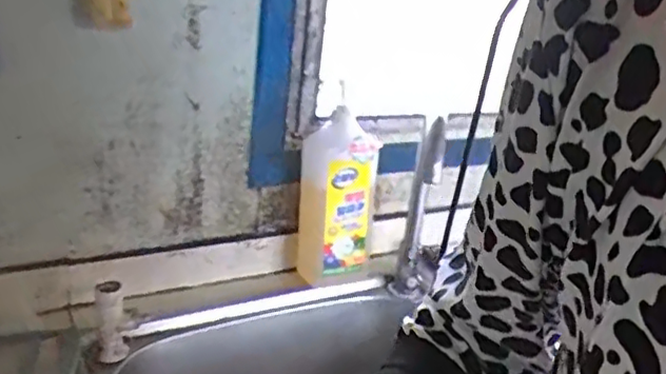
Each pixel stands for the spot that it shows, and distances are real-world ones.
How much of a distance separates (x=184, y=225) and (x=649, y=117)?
31.48 inches

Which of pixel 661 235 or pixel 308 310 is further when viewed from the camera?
pixel 308 310

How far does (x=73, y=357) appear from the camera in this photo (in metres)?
0.764

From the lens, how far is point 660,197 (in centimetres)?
20.0

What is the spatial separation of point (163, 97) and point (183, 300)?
30.2cm

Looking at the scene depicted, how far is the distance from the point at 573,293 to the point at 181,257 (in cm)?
74.8

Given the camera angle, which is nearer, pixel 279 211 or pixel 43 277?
pixel 43 277

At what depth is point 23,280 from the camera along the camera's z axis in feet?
2.812

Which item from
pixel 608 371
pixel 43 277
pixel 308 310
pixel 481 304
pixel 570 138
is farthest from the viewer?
pixel 308 310

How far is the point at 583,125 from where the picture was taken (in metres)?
0.245

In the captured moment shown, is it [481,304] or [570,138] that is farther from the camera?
[481,304]

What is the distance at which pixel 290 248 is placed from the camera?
1.035 metres

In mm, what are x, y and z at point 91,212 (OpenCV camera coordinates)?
(-324, 34, 878)

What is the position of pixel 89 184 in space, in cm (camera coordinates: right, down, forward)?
(-31.6, -0.3, 84.7)

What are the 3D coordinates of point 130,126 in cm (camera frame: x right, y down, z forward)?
(-26.6, -7.9, 85.9)

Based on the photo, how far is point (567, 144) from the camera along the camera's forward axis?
0.844 feet

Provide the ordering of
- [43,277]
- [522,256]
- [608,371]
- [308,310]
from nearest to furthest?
[608,371] < [522,256] < [43,277] < [308,310]

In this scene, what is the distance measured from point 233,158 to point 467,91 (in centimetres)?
39.0

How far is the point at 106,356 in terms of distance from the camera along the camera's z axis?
31.96 inches

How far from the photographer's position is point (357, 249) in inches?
38.53

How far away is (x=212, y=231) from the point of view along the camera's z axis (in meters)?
0.962

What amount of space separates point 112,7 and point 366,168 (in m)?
0.394

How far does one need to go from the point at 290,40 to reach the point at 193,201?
26.6 cm
